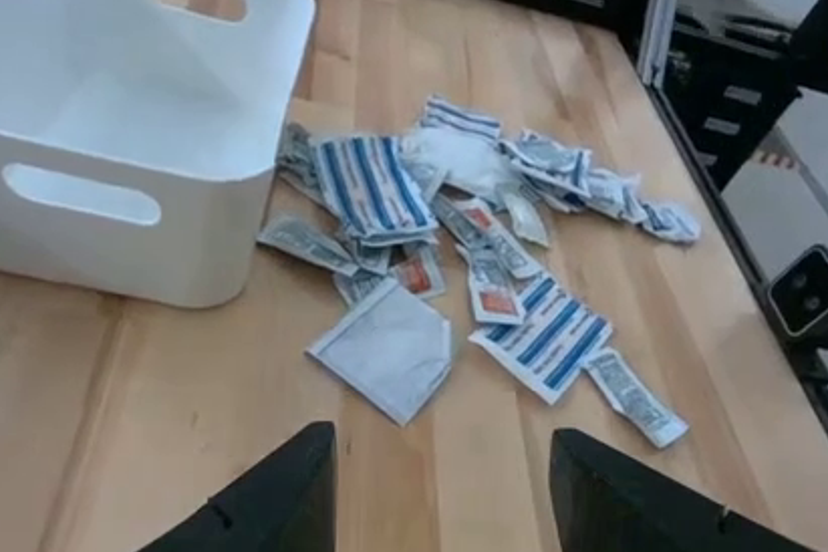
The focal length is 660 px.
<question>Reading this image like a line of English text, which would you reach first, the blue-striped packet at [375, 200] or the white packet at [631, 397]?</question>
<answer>the blue-striped packet</answer>
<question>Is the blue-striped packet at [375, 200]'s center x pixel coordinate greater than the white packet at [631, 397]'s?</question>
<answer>no</answer>
